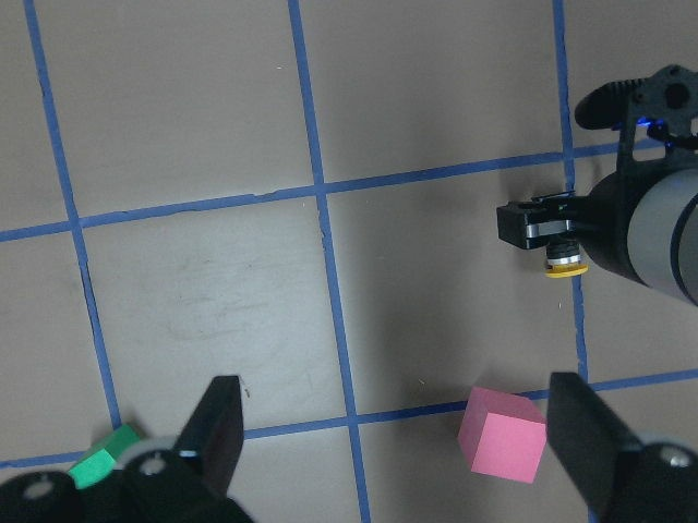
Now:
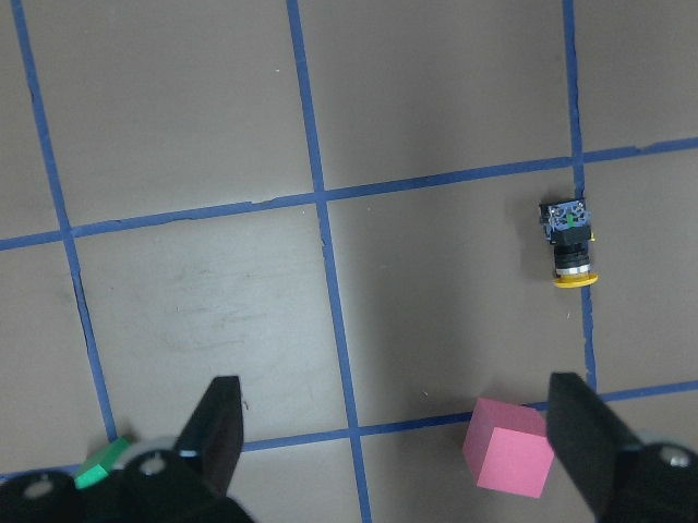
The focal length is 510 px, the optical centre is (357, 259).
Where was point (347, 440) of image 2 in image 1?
[345, 428]
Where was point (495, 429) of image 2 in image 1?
[489, 417]
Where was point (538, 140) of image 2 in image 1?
[530, 135]
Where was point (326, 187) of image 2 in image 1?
[326, 180]
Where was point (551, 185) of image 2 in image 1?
[543, 179]
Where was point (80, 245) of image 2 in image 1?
[87, 235]
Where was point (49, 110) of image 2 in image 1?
[60, 105]
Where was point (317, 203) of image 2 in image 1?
[317, 195]
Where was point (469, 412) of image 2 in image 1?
[464, 401]
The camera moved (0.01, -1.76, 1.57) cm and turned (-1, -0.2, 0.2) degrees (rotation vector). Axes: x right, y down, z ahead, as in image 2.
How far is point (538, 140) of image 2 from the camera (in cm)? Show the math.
Same point in image 1: (530, 135)
Lens distortion: small
With the camera's turn undone = (530, 135) rotated by (1, 0.2, -0.2) degrees = (532, 125)
Parallax in y = 125 - 140 = -15 px
Pixels from centre = 125 - 259 = -134 px
Depth = (focal length * move down - pixels from centre * move ahead) / parallax = (510 * (-1.76) - (-134) * 1.57) / (-15) = (-897.6 - (-210.38)) / (-15) = -687.22 / (-15) = 45.8 cm
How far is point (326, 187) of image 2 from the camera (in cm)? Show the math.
Same point in image 1: (326, 180)
Lens distortion: small
With the camera's turn undone = (326, 180) rotated by (1, 0.2, -0.2) degrees = (327, 171)
Parallax in y = 171 - 187 = -16 px
Pixels from centre = 171 - 259 = -88 px
Depth = (focal length * move down - pixels from centre * move ahead) / parallax = (510 * (-1.76) - (-88) * 1.57) / (-16) = (-897.6 - (-138.16)) / (-16) = -759.44 / (-16) = 47.5 cm
